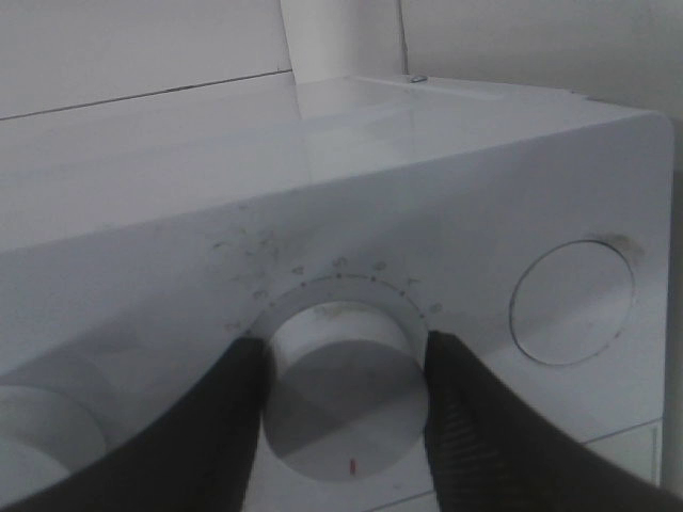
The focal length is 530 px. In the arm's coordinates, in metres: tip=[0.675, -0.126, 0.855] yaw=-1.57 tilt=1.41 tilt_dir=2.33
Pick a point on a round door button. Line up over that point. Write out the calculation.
Round door button: pixel (571, 304)
Where the gripper would land: (342, 373)
Gap right in the picture ≈ -0.007 m (measured in the arm's xy plane; from this camera angle, the point appears right of the landing spot)
Gap up in the picture ≈ -0.012 m (measured in the arm's xy plane; from this camera angle, the point appears above the landing spot)
Picture right, in the arm's axes = (cos(yaw), sin(yaw)) = (cos(-1.57), sin(-1.57)) = (0.001, -1.000)
Picture up, in the arm's axes = (-sin(yaw), cos(yaw)) = (1.000, 0.001)
Move = gap right · picture right + gap up · picture up = -0.007 · (0.001, -1.000) + (-0.012) · (1.000, 0.001) = (-0.012, 0.007) m
New position = tip + move = (0.675, -0.126) + (-0.012, 0.007) = (0.663, -0.119) m
Length of the move = √((-0.012)² + 0.007²) = 0.014 m
Lined up before moving (within 0.02 m)? 0.014 < 0.02, so yes
